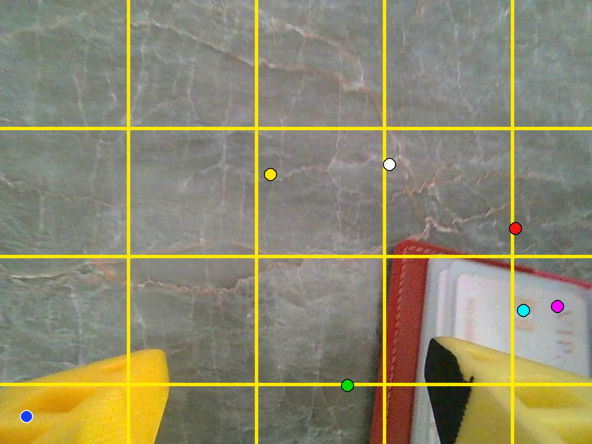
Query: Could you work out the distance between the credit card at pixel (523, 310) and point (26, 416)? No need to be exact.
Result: Between the credit card at pixel (523, 310) and point (26, 416), the distance is 15cm.
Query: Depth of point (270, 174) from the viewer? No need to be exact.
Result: Point (270, 174) has a depth from the camera of 14cm.
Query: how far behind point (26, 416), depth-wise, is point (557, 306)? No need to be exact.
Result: The depth offset of point (557, 306) relative to point (26, 416) is 8cm.
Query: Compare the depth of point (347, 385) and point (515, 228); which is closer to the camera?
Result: Comparing how far point (347, 385) and point (515, 228) are from the camera, the nearer is point (347, 385).
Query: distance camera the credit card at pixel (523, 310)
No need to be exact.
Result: Measured from the camera, the credit card at pixel (523, 310) is 13cm away.
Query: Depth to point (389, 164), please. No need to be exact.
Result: From where the picture was taken, point (389, 164) is about 15cm away.
